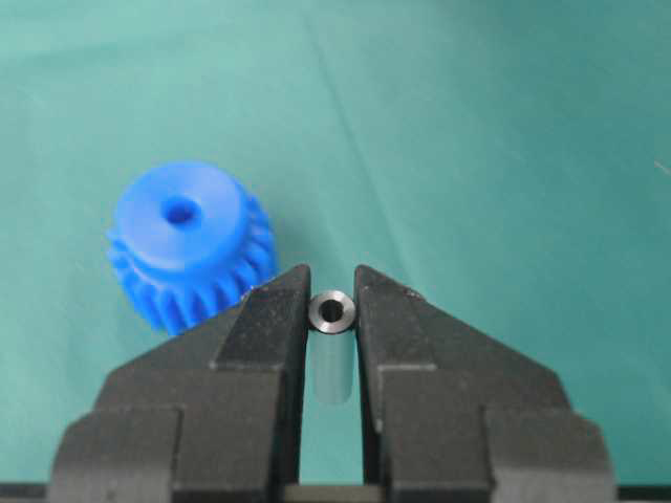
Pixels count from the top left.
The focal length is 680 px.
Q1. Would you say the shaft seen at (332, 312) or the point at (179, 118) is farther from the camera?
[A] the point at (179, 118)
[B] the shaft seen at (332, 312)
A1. [A]

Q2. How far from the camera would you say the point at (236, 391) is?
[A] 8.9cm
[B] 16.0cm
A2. [A]

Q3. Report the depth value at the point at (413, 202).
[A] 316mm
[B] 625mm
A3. [A]

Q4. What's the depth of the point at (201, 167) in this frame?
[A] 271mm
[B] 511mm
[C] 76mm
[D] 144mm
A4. [A]

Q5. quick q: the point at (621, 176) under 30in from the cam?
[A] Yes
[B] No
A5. [A]

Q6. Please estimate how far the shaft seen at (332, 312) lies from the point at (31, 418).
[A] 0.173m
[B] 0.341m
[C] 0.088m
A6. [A]

